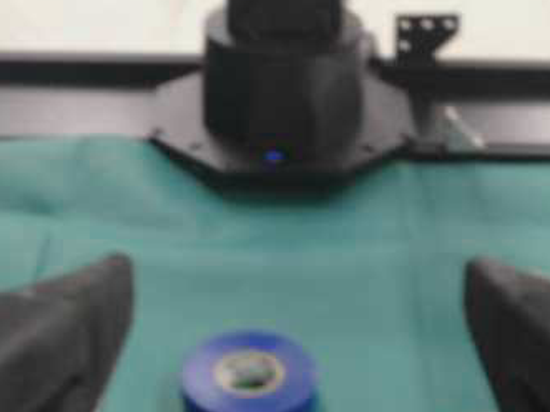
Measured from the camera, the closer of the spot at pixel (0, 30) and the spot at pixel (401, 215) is the spot at pixel (401, 215).
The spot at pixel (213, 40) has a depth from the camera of seventy-nine centimetres.
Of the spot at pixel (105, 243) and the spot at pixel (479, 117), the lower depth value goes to the spot at pixel (105, 243).
